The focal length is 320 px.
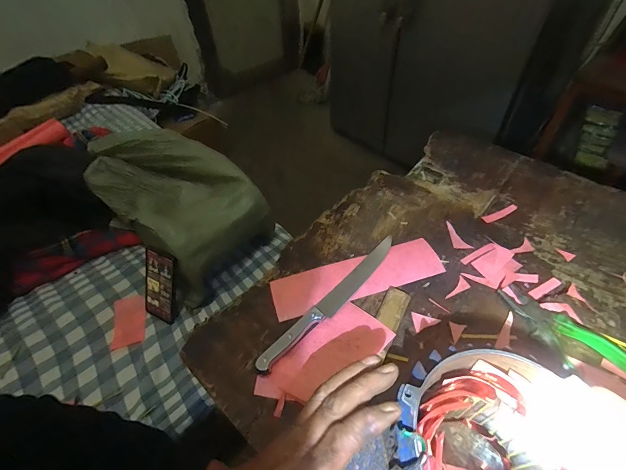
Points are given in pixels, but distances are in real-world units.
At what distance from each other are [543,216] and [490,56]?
1047mm

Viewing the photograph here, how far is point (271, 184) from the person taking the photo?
1543mm

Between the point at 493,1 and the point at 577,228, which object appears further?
the point at 493,1

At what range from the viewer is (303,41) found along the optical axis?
2.349m

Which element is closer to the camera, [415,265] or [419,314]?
[419,314]

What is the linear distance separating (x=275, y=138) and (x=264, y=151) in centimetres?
9.7

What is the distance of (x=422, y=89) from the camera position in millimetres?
1431

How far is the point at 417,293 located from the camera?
0.488m

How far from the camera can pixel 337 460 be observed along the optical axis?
219 mm

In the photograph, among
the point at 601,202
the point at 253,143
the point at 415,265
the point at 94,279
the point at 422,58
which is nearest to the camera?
the point at 415,265

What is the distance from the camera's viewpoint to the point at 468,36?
126.6 centimetres

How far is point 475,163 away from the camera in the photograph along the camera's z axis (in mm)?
664

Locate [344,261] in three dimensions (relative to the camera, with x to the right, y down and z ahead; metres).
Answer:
(0.053, 0.044, 0.531)

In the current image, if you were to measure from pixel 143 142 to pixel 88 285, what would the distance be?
36.5 cm

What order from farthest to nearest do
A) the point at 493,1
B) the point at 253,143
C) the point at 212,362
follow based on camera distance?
the point at 253,143 > the point at 493,1 > the point at 212,362

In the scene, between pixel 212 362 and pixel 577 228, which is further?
pixel 577 228

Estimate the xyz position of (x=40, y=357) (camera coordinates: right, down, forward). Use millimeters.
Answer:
(-563, 254, 664)

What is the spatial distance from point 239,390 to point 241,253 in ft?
1.335

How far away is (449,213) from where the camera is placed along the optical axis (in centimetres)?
58.4

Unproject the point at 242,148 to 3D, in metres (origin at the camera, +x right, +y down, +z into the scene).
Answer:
(-0.372, -0.457, 1.691)

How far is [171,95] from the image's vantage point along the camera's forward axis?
5.176ft

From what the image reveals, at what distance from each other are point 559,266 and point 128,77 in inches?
74.62

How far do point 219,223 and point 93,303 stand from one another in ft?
1.187
